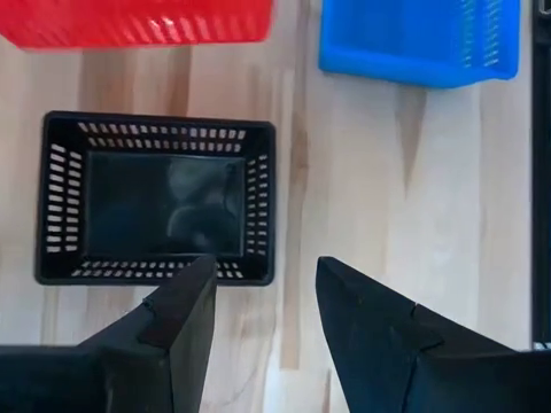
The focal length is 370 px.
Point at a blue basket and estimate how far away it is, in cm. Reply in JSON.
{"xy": [436, 44], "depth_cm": 34.1}
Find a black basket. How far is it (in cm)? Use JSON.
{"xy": [158, 194], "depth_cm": 30.3}
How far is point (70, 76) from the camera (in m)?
0.301
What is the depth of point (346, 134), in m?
0.330
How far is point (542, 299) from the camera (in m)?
0.348
